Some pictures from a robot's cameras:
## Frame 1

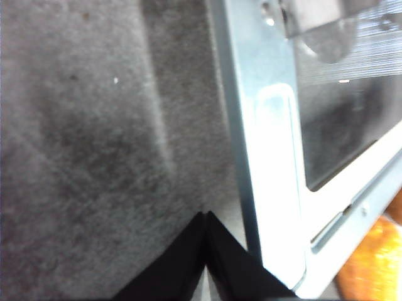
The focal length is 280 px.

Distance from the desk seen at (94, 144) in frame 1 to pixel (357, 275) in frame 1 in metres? 0.203 m
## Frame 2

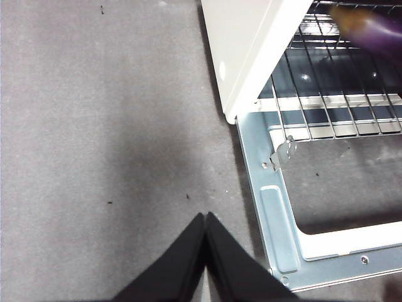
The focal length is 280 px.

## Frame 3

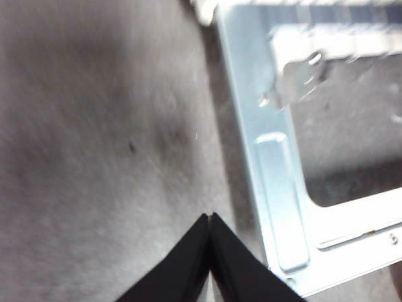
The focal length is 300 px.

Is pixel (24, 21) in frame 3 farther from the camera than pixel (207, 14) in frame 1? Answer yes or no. yes
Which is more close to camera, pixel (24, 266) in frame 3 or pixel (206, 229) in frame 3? pixel (206, 229) in frame 3
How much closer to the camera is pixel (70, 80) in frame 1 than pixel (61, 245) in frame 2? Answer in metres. 0.163 m
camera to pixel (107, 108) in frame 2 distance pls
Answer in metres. 0.314 m
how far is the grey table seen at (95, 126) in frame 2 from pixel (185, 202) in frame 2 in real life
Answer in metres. 0.126 m
